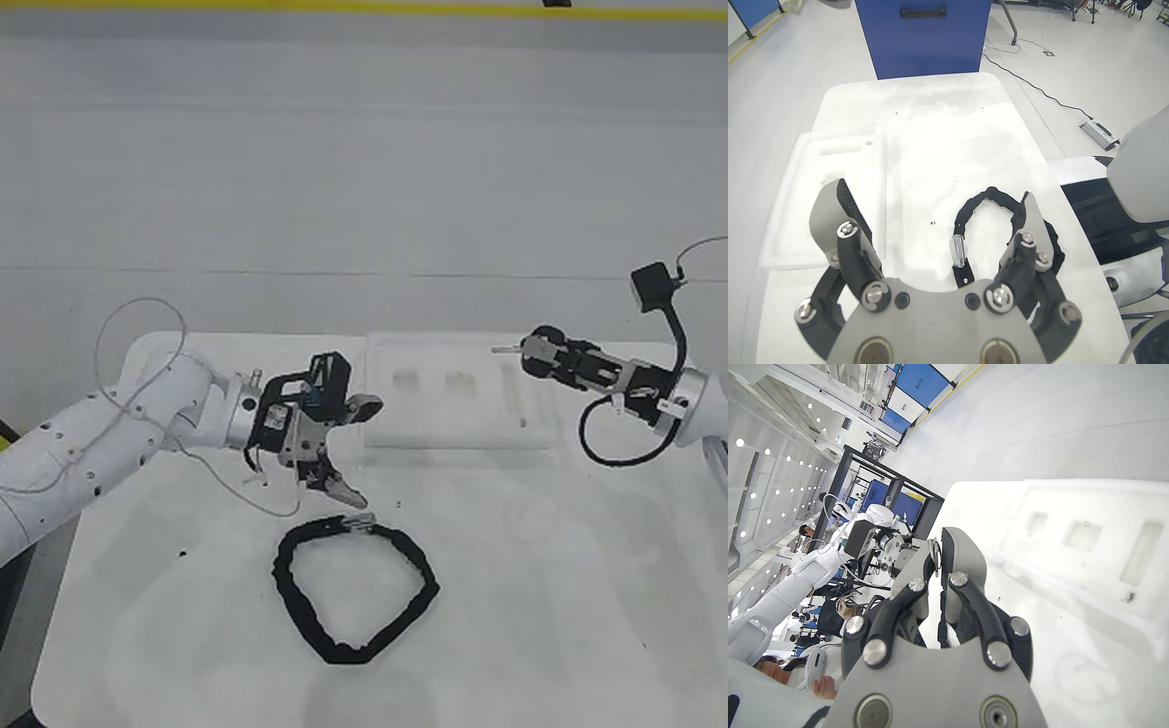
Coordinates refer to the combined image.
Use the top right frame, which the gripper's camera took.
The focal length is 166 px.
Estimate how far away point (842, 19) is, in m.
2.461
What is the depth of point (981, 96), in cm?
51.9
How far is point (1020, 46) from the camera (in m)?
2.007
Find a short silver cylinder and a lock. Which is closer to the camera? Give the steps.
Short silver cylinder: at (958, 248), depth ≈ 26.2 cm
Lock: at (965, 212), depth ≈ 31.2 cm
Compare the depths: 26.2 < 31.2
Answer: short silver cylinder
